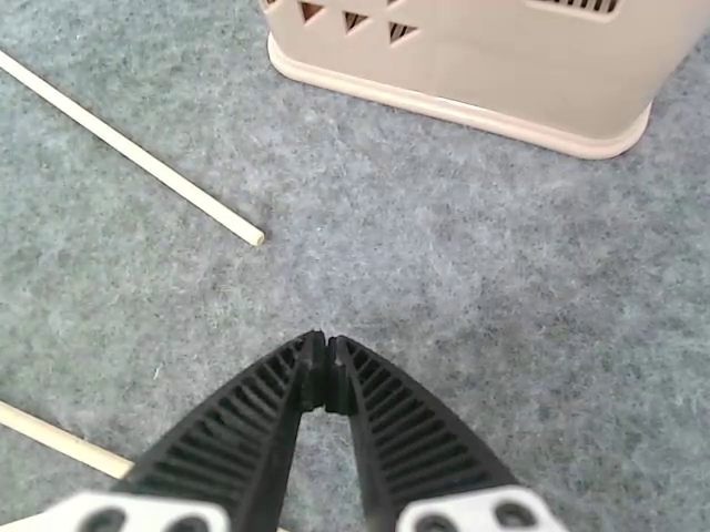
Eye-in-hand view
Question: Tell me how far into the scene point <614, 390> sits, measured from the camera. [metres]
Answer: 0.150 metres.

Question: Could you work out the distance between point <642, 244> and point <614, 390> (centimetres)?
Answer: 4.9 centimetres.

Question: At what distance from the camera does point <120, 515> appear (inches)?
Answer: 2.7 inches.

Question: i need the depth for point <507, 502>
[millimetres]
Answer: 71 millimetres.

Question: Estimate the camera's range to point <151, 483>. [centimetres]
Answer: 7.7 centimetres.

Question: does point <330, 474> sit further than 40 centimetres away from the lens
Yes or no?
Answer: No.

